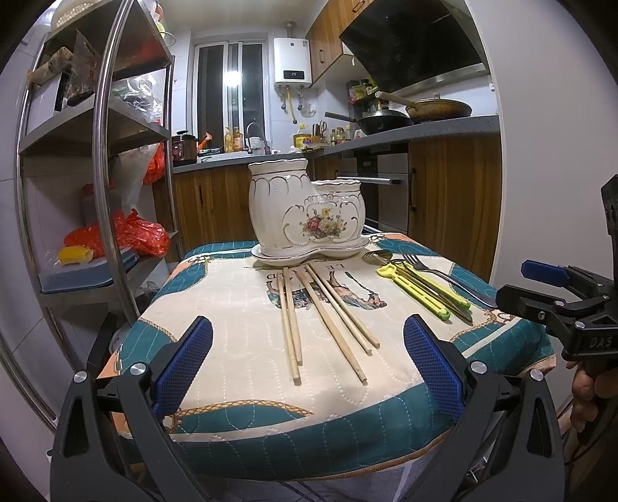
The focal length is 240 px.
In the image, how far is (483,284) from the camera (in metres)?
0.243

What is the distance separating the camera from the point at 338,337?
18.8cm

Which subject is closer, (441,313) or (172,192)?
(441,313)

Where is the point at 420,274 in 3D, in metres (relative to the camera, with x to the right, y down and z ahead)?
(0.149, 0.028, 0.286)

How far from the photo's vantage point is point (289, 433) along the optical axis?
11.2 cm

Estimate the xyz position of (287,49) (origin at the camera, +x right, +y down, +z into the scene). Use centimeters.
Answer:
(-17.6, -195.1, 164.5)

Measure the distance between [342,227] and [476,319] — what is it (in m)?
0.216

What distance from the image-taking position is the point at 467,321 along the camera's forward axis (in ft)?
0.611

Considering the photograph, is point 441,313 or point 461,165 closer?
point 441,313

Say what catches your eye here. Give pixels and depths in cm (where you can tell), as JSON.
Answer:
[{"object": "spoon", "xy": [376, 255], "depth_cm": 37.2}, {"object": "small quilted table", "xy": [239, 336], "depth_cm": 19.6}, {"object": "metal fork", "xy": [444, 276], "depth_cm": 27.7}, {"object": "white ceramic two-cup holder", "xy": [304, 210], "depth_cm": 31.5}, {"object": "steel shelf rack", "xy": [104, 162]}]

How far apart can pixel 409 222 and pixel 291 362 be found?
75.4 centimetres

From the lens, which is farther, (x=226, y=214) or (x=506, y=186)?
(x=226, y=214)

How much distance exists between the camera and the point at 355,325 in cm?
20.4

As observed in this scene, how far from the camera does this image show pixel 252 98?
79.00 inches

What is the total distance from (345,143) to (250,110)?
1.505 m

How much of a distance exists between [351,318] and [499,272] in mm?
370

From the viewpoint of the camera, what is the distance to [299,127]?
2.040 metres

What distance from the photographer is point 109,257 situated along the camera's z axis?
0.375 meters
